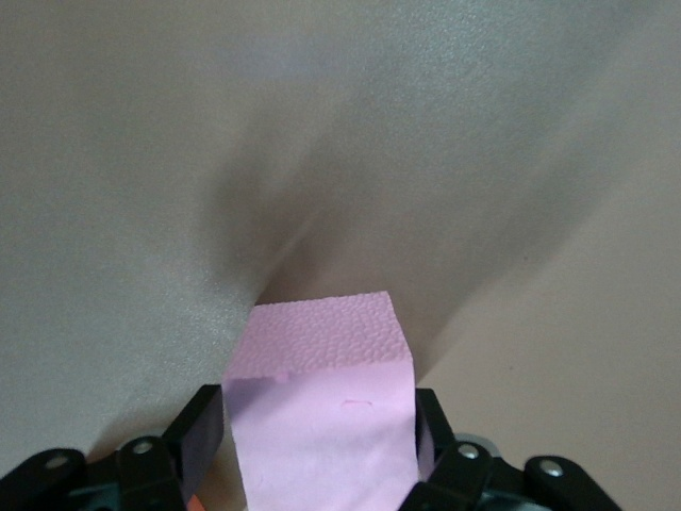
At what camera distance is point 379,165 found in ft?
0.549

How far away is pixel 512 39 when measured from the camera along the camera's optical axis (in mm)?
154

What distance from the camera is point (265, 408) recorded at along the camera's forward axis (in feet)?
0.428

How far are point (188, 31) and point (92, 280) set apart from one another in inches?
4.33

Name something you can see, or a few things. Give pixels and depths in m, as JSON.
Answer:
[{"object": "pink block", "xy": [319, 414], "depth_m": 0.132}]

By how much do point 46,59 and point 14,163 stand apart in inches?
1.69

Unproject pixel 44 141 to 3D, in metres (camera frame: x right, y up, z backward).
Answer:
(-0.118, 0.047, -0.161)

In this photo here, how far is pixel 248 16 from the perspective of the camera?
0.493ft

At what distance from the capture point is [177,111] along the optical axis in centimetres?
15.9

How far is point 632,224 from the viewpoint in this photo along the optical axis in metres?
0.178

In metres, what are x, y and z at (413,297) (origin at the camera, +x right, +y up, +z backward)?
(0.031, -0.017, -0.185)

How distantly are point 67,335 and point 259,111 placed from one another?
0.434ft

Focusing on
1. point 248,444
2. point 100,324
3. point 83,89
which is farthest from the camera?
point 100,324

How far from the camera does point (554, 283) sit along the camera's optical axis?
0.185 metres

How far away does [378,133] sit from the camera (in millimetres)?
164

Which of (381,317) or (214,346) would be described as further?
(214,346)

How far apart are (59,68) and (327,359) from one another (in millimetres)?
146

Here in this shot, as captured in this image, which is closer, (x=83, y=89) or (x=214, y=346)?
(x=83, y=89)
